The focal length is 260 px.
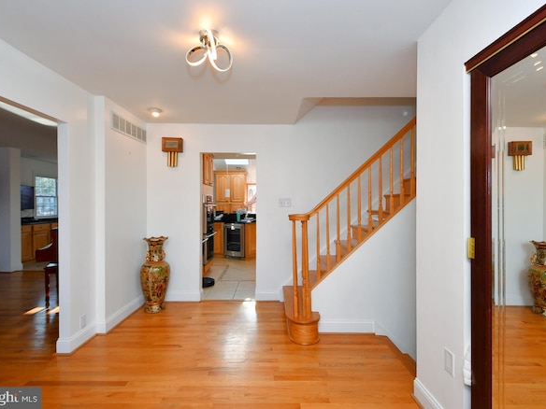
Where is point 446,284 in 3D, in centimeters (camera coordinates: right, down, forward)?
(96, 44, 145)

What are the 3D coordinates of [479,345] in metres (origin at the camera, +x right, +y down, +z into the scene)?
(1.00, 0.69, 1.26)

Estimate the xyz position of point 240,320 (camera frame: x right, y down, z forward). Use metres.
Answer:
(-0.36, 1.31, 2.94)

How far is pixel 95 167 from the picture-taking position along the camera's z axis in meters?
2.63

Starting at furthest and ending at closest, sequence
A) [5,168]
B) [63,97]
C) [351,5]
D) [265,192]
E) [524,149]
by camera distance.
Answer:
[5,168], [265,192], [63,97], [351,5], [524,149]

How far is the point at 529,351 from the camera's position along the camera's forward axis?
3.78 feet

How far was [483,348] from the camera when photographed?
1239 millimetres

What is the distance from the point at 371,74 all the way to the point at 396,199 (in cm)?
134

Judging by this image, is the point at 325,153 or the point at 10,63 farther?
the point at 325,153

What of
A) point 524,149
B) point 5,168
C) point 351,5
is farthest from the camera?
point 5,168

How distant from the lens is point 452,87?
1400 millimetres

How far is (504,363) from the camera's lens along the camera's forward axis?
1.21 m

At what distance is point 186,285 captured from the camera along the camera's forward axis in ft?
11.7

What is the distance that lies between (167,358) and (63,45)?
2507 mm

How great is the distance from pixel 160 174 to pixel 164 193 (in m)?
0.27

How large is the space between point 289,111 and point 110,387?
302 cm

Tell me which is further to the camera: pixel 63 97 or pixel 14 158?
pixel 14 158

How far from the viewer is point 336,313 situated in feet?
8.79

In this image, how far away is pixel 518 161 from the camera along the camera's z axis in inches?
46.4

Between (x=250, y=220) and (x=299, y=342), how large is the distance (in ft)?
13.8

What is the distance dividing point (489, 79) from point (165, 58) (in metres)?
2.02

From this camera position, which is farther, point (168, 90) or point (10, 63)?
point (168, 90)

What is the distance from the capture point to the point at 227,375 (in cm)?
200
